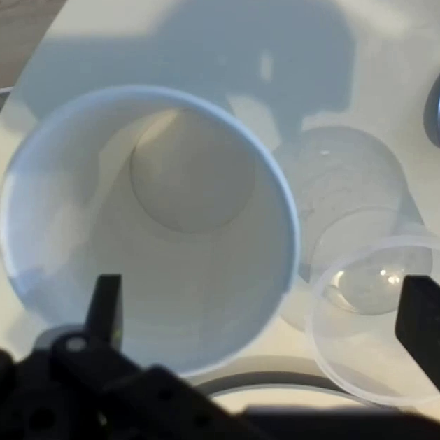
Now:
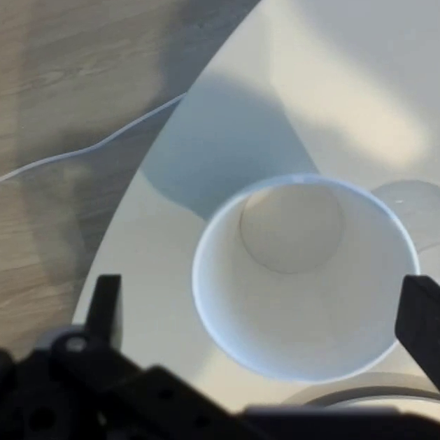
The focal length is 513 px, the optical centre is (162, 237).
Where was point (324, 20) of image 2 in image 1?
out of view
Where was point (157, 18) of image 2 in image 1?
out of view
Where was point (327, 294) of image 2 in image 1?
[216, 258]
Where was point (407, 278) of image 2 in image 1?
on the gripper
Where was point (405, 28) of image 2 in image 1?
out of view
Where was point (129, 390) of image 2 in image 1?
on the gripper
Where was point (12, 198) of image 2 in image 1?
out of view
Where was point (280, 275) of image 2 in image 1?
[176, 231]
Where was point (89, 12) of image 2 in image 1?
out of view
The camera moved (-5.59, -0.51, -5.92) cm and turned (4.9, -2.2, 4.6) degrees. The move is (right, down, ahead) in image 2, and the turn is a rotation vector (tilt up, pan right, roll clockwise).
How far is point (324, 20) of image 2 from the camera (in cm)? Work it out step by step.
In image 1: out of view, so can't triangulate
Estimated depth ≈ 28.8 cm
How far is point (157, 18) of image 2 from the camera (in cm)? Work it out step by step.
In image 1: out of view, so can't triangulate
Estimated depth ≈ 105.6 cm
